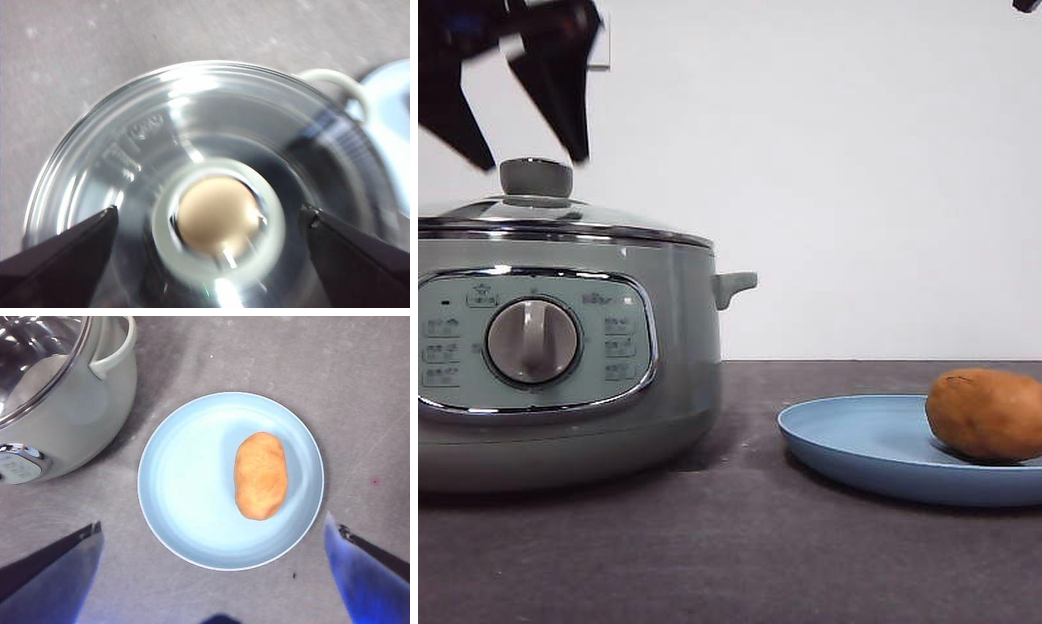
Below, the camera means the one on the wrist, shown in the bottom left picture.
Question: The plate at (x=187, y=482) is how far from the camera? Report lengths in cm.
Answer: 38.2 cm

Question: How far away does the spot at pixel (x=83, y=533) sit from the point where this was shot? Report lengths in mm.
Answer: 94 mm

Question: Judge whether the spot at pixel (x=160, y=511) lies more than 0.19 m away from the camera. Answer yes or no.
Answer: Yes

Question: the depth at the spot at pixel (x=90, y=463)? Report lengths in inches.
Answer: 16.3 in

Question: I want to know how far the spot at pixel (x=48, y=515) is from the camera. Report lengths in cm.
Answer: 39.9 cm

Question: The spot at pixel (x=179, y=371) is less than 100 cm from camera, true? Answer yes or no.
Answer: Yes

